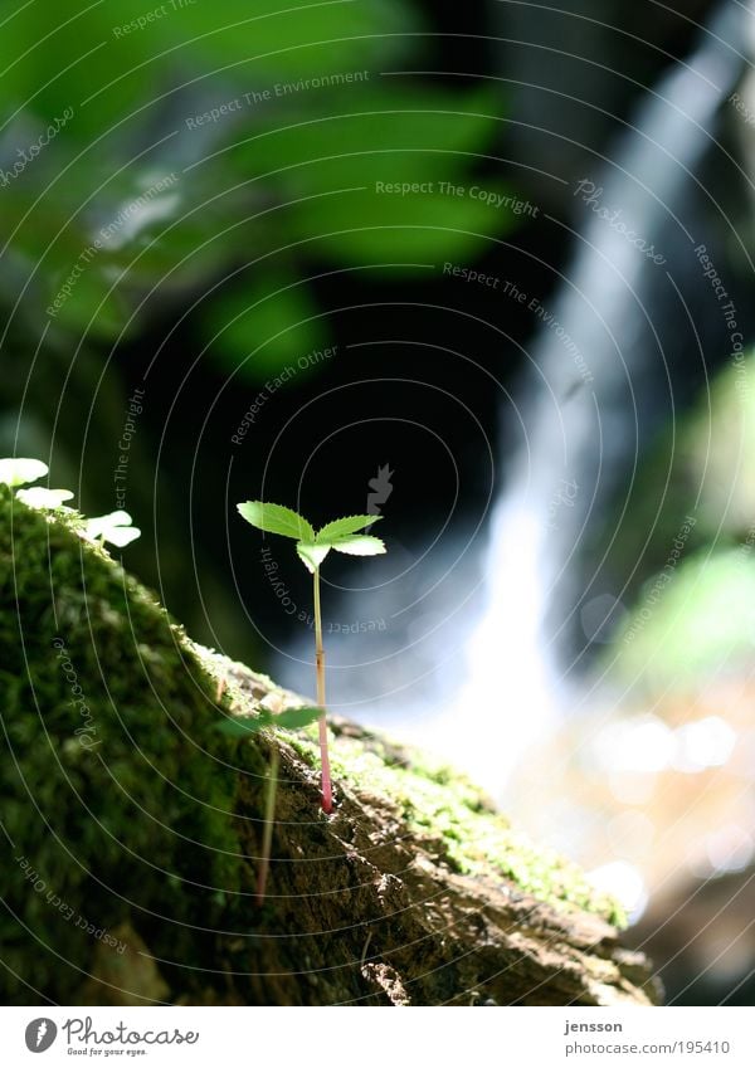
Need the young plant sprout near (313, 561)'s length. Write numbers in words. six centimetres
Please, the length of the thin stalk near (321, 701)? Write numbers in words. five centimetres
